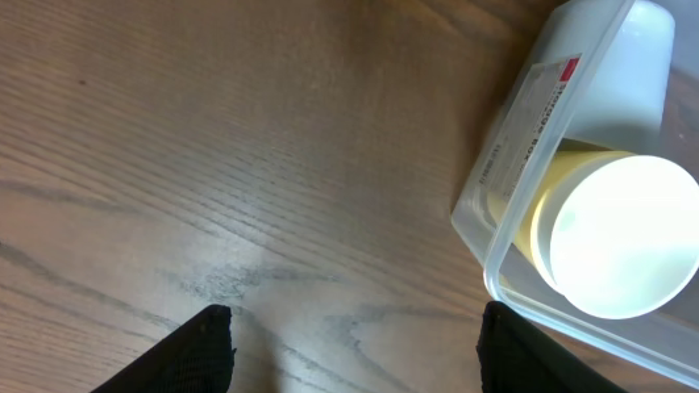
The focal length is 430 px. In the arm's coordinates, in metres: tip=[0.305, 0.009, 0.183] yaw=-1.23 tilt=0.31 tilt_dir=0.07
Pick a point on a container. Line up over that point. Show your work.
Container: pixel (695, 339)
Going straight down, the gripper lands at: (320, 179)
Error right in the picture ≈ 0.293 m
Error up in the picture ≈ -0.129 m
Picture right, in the arm's axes = (cos(yaw), sin(yaw)) = (cos(-1.23), sin(-1.23)) = (0.334, -0.942)
Picture up, in the arm's axes = (-sin(yaw), cos(yaw)) = (0.942, 0.334)
Move = error right × picture right + error up × picture up = 0.293 × (0.334, -0.942) + (-0.129) × (0.942, 0.334) = (-0.024, -0.319) m
Goal = tip + move = (0.305, 0.009) + (-0.024, -0.319) = (0.281, -0.310) m
Length of the move = √((-0.024)² + (-0.319)²) = 0.320 m
Lined up already (within 0.02 m)? 0.320 ≥ 0.02, so no
